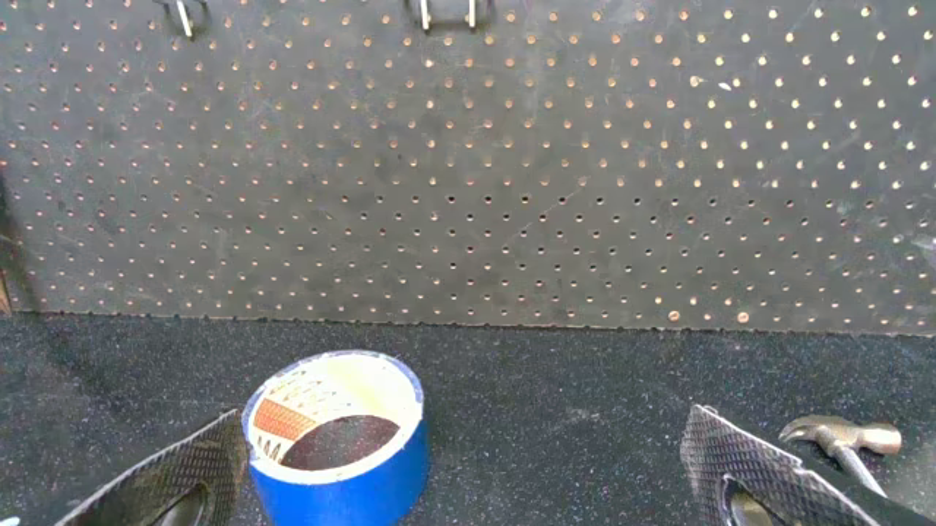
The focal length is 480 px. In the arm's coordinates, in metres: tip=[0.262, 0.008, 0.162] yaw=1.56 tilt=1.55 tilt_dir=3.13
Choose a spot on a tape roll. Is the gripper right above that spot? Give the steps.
Tape roll: at (337, 436)
Going straight down, the gripper lands: below the image
Error right in the image ≈ -0.083 m
Error up in the image ≈ 0.128 m
Image right, in the arm's axes = (cos(yaw), sin(yaw)) = (cos(1.56), sin(1.56)) = (0.011, 1.000)
Image up, in the arm's axes = (-sin(yaw), cos(yaw)) = (-1.000, 0.011)
Move = error right × image right + error up × image up = -0.083 × (0.011, 1.000) + 0.128 × (-1.000, 0.011) = (-0.129, -0.082) m
Goal = tip + move = (0.262, 0.008) + (-0.129, -0.082) = (0.133, -0.074) m
Length of the move = √((-0.129)² + (-0.082)²) = 0.153 m
Lined up (within 0.02 m)? 0.153 ≥ 0.02, so no
